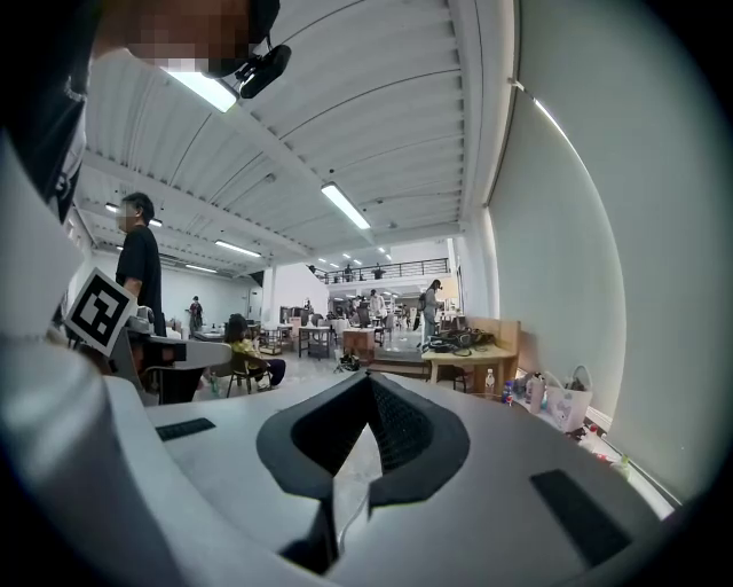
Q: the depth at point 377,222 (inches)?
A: 128.3 in
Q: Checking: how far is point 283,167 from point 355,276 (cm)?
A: 372.4 cm
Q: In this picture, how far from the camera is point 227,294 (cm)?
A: 469.9 cm
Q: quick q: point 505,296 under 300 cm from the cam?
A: yes
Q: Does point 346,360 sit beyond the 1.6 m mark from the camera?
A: yes
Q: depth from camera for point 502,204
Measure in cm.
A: 151.2 cm
